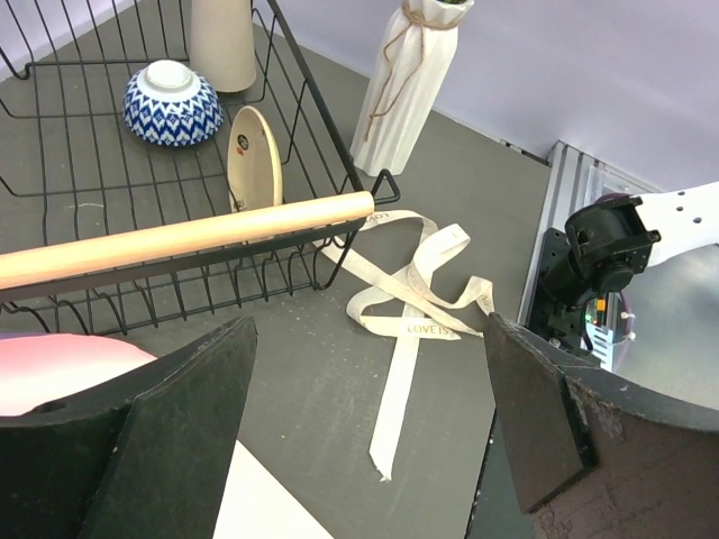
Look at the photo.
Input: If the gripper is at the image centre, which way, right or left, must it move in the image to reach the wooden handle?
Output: left
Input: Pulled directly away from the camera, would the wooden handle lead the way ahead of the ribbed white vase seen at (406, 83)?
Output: no
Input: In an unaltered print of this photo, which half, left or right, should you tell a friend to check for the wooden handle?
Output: left
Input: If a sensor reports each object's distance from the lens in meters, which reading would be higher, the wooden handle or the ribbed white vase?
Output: the ribbed white vase
